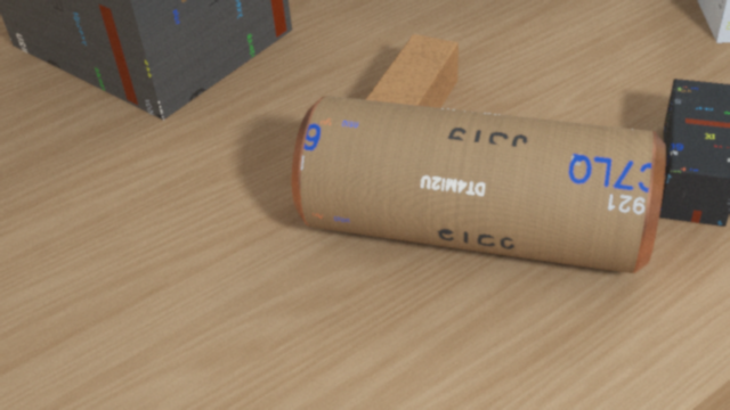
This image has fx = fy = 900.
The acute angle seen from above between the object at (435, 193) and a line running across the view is 15 degrees.
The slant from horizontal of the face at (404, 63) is 0 degrees.
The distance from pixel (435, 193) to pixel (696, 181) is 10 centimetres.
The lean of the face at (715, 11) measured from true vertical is 0 degrees.
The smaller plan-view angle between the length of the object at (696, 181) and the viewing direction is 18 degrees.
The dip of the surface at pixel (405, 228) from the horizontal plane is 79 degrees.
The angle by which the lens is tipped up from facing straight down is 47 degrees.
